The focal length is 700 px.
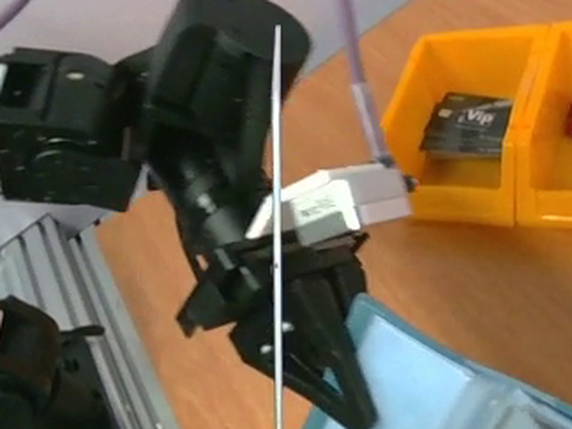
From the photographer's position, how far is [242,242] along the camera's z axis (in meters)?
0.34

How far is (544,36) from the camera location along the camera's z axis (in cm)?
59.0

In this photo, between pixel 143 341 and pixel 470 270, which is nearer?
pixel 470 270

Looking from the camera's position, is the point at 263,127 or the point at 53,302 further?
the point at 53,302

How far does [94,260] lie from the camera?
0.78 meters

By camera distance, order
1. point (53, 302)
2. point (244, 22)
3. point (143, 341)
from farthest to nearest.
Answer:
point (53, 302) > point (143, 341) > point (244, 22)

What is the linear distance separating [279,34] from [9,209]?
2.029ft

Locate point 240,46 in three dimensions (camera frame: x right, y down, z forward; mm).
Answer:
(-21, -80, 332)

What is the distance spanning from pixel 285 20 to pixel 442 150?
0.31 metres

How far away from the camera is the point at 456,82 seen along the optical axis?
2.187 ft

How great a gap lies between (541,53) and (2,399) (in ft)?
1.67

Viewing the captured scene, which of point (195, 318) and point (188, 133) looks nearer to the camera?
point (195, 318)

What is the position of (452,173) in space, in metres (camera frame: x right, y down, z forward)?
(0.151, -0.037, 0.635)

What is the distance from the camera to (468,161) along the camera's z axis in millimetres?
636

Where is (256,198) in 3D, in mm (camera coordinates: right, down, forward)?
(-16, -8, 369)

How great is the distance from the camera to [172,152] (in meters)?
0.38

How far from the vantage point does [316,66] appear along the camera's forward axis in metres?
0.92

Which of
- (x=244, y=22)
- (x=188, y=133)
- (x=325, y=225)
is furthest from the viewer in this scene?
(x=188, y=133)

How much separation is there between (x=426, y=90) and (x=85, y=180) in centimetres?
38.4

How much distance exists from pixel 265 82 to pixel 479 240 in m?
0.31

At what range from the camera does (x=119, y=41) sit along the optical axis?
0.78 meters

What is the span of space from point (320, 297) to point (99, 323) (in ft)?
1.40

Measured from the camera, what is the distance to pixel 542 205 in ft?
1.75
